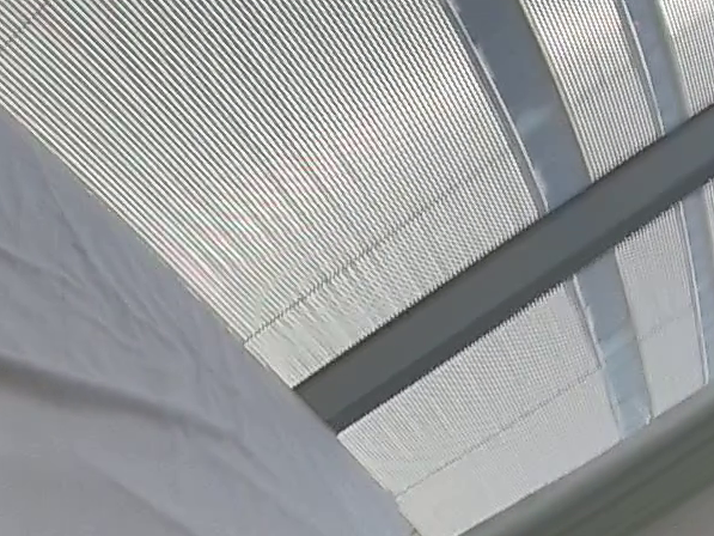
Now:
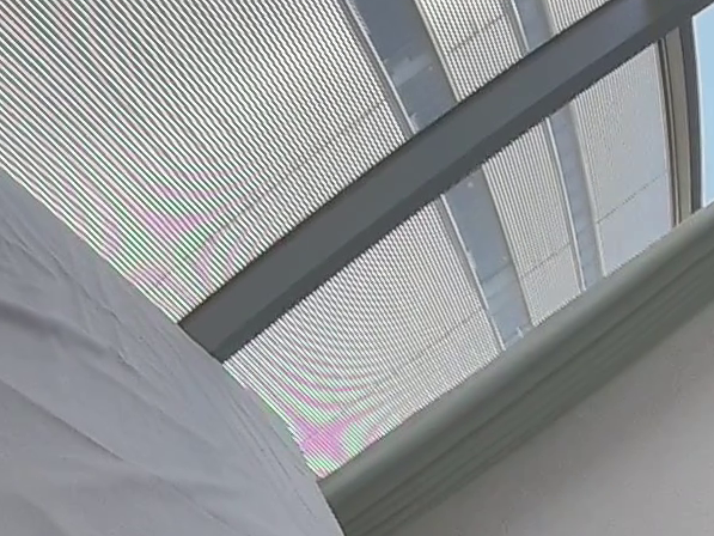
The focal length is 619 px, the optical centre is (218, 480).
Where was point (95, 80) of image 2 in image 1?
[230, 145]
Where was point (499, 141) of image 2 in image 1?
[635, 222]
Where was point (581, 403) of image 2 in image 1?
[698, 494]
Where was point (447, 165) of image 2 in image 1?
[582, 245]
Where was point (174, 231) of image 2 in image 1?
[299, 298]
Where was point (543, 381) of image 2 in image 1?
[661, 469]
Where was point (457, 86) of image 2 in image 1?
[595, 164]
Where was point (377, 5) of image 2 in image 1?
[519, 79]
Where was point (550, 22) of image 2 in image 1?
[693, 99]
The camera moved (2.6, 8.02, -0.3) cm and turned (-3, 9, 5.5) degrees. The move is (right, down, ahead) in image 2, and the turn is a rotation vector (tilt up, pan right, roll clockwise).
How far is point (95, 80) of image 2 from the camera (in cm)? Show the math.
In image 1: (230, 145)
Lens distortion: too large to triangulate
Estimated depth ≈ 104.5 cm
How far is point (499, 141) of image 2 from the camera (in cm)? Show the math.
In image 1: (635, 222)
Lens distortion: too large to triangulate
Estimated depth ≈ 130.4 cm
